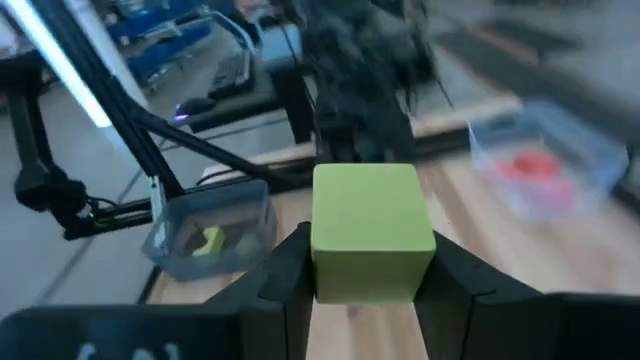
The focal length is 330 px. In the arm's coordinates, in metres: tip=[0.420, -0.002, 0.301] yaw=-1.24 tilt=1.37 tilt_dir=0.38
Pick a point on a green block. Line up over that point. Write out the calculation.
Green block: pixel (372, 233)
Spot straight below the gripper: (354, 238)
Offset right in the image ≈ 0.006 m
Offset up in the image ≈ -0.020 m
Image right, in the arm's axes = (cos(yaw), sin(yaw)) = (cos(-1.24), sin(-1.24)) = (0.325, -0.946)
Image up, in the arm's axes = (-sin(yaw), cos(yaw)) = (0.946, 0.325)
Move = offset right × image right + offset up × image up = 0.006 × (0.325, -0.946) + (-0.020) × (0.946, 0.325) = (-0.017, -0.012) m
Target = tip + move = (0.420, -0.002) + (-0.017, -0.012) = (0.403, -0.014) m
Length of the move = √((-0.017)² + (-0.012)²) = 0.021 m
Lined up to begin with (within 0.02 m)? 0.021 ≥ 0.02, so no
